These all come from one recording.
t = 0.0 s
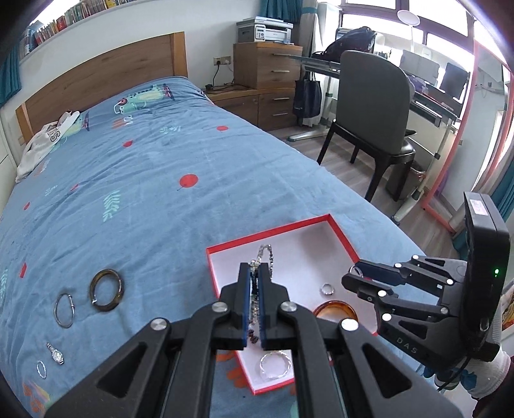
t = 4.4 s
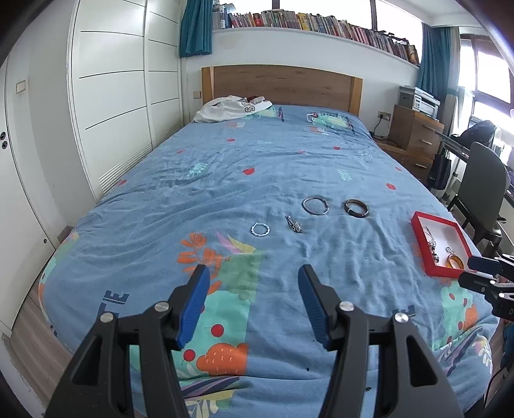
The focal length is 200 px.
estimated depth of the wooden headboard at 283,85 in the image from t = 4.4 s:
154.5 centimeters.
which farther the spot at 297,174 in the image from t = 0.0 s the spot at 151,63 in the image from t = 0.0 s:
The spot at 151,63 in the image from t = 0.0 s.
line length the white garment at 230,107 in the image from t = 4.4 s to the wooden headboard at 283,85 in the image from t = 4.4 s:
61.7 centimeters.
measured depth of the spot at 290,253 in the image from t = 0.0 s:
30.6 centimeters.
